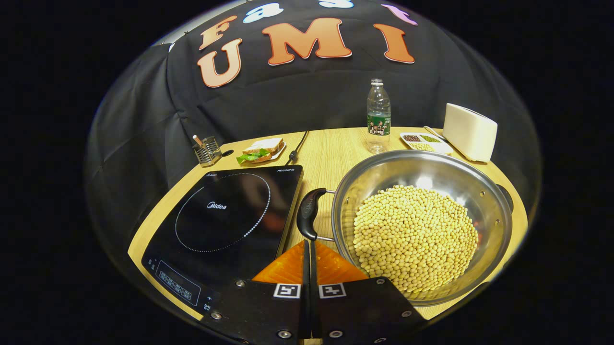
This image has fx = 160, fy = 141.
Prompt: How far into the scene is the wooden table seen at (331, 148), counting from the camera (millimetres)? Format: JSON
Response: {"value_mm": 471}

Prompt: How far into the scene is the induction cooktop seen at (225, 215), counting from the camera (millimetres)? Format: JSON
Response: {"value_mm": 204}

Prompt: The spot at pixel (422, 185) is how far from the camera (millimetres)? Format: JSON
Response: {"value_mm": 237}

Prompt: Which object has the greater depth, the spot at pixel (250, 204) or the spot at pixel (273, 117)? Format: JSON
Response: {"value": "spot at pixel (273, 117)"}

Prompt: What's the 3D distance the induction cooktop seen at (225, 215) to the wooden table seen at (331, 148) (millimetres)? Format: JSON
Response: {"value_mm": 373}

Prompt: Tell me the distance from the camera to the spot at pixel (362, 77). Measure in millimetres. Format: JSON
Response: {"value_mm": 511}

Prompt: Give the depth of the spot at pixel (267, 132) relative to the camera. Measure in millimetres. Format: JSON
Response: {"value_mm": 737}

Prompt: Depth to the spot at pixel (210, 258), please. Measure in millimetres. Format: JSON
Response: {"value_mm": 139}

